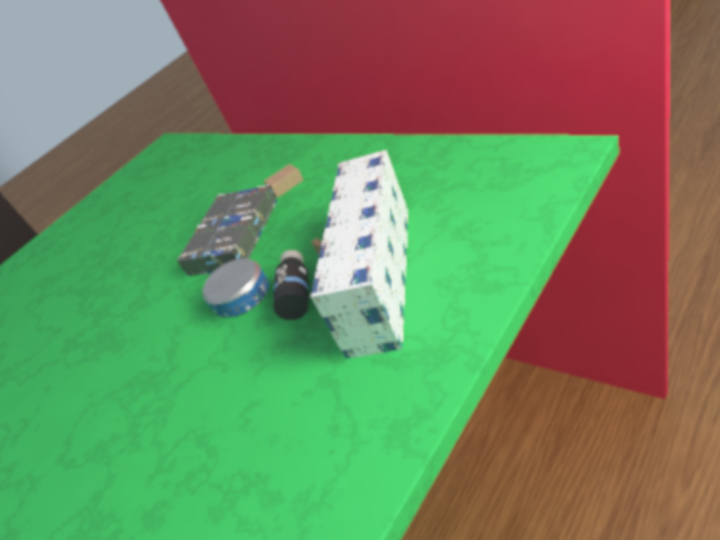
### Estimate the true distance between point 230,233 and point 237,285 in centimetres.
13.7

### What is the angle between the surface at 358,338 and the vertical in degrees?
0

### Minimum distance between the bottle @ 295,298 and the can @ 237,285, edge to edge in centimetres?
2.1

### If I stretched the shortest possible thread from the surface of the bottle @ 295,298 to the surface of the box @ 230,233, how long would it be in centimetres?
8.5

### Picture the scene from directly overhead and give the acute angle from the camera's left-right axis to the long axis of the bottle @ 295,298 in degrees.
85

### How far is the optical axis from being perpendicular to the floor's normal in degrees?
37

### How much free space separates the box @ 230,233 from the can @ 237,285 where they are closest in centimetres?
2.0

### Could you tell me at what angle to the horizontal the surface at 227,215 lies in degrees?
0

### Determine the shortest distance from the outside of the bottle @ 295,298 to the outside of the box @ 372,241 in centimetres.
5.1

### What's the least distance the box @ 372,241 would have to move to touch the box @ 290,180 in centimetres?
20.4

